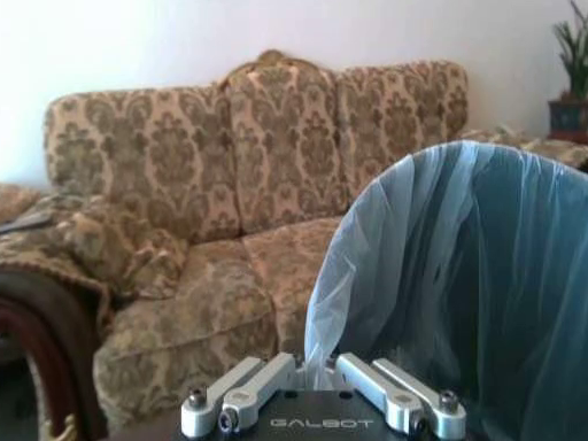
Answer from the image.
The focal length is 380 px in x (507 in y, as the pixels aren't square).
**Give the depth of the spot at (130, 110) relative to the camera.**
roughly 60 in

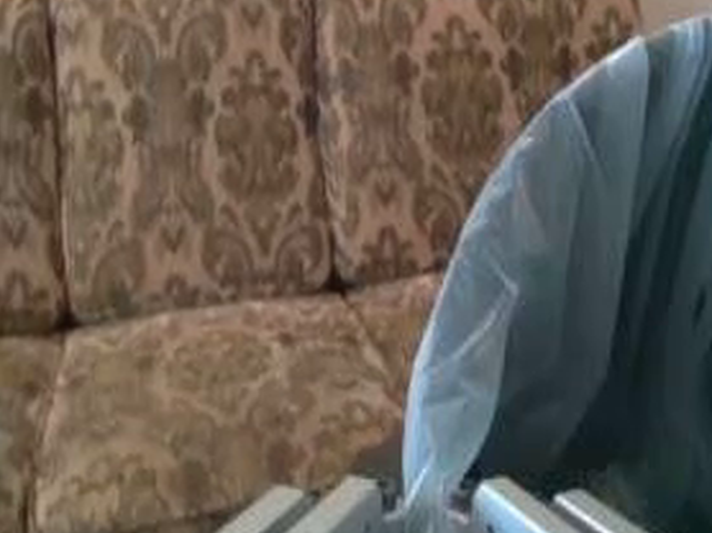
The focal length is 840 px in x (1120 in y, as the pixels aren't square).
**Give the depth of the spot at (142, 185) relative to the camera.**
roughly 65 in

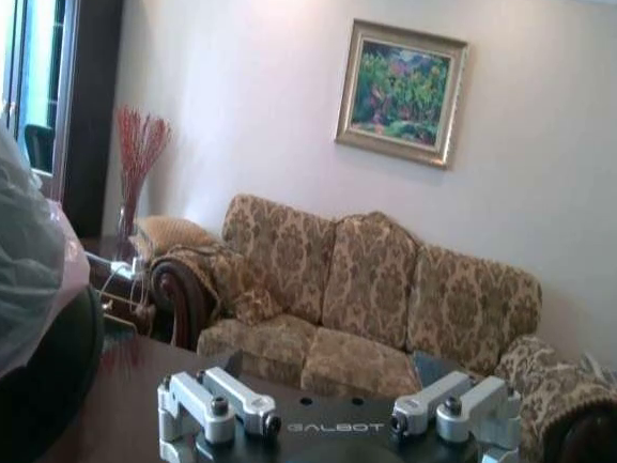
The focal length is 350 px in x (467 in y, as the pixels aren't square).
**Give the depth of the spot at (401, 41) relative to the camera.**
roughly 96 in

